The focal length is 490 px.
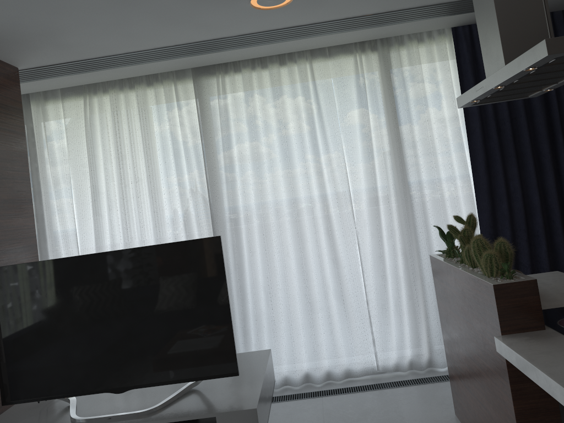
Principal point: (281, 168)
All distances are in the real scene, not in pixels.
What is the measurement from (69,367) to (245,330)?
1.51 meters

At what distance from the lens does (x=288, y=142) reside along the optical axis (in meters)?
3.79

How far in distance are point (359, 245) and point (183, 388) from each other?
1731mm

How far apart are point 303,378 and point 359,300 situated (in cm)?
74

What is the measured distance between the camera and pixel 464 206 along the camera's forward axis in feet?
12.3

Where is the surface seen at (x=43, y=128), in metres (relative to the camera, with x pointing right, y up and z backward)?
(-1.95, 0.33, -3.98)

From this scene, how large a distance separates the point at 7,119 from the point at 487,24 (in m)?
2.85

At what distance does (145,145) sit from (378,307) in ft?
7.28

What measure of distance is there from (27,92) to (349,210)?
8.87 ft

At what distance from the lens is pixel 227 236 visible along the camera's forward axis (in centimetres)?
385

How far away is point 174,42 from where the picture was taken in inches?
126

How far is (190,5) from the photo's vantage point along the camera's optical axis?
105 inches

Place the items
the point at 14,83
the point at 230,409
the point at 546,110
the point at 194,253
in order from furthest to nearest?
1. the point at 546,110
2. the point at 14,83
3. the point at 194,253
4. the point at 230,409

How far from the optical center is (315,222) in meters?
3.76

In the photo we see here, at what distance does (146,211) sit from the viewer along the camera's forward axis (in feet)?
12.8

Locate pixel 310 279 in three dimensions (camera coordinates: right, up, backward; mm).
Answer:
(218, -858, -3745)

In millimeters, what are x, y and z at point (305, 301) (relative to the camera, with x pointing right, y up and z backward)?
(179, -1017, -3722)

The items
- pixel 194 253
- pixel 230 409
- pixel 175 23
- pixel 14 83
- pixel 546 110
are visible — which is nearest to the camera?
pixel 230 409

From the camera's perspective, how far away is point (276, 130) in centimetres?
388

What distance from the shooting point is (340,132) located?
3.81 metres

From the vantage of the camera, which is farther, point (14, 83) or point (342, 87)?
point (342, 87)

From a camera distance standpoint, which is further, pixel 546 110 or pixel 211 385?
pixel 546 110

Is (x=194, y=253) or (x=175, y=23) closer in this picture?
(x=194, y=253)
